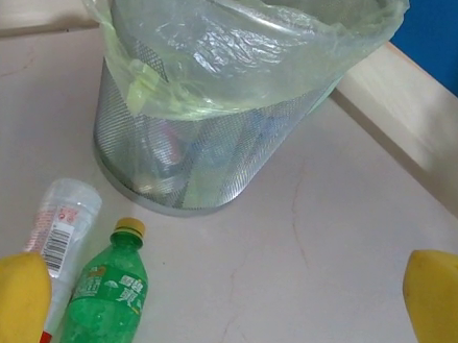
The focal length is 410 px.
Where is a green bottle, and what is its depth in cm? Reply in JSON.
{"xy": [104, 311], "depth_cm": 32.4}
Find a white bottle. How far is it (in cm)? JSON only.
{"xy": [69, 209], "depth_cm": 37.0}
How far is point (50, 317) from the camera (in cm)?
31.7
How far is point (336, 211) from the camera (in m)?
0.58
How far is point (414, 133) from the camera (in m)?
0.76
